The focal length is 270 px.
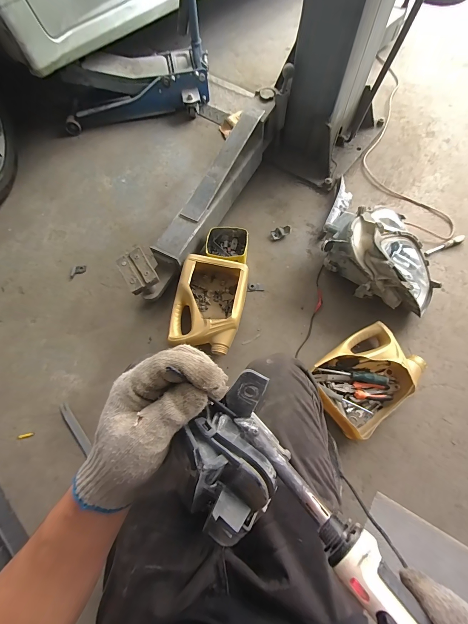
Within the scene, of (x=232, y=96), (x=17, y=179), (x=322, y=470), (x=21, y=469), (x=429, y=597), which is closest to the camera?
(x=429, y=597)

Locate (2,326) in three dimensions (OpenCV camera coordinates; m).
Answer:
(-0.746, 0.047, 0.870)

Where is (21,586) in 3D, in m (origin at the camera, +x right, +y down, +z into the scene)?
(-0.179, 0.231, 0.227)

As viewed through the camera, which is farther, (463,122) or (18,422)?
(463,122)

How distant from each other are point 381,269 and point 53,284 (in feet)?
3.443

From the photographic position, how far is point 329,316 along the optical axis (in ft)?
2.840

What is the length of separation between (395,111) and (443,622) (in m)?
1.693

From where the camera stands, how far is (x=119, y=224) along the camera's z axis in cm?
103.6

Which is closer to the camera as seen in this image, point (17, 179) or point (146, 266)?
point (146, 266)

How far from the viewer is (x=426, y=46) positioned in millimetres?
1398

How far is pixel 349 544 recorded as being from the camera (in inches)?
6.24

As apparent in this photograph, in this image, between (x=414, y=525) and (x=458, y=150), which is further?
(x=458, y=150)

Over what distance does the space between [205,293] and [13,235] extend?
773 millimetres

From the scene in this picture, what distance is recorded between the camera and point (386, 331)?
2.504 feet

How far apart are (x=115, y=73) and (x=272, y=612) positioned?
1.698 metres

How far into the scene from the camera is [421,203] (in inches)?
41.04

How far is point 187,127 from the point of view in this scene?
1.246 metres

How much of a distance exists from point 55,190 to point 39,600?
1.238 m

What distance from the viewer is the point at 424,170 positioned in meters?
1.108

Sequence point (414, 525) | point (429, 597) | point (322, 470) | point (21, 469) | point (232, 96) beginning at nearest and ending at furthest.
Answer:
point (429, 597) → point (322, 470) → point (414, 525) → point (21, 469) → point (232, 96)

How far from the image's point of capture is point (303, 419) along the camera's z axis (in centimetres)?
39.9

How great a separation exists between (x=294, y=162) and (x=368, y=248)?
0.564 metres

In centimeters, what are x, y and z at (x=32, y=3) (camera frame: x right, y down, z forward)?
(-63.2, -96.5, 84.5)
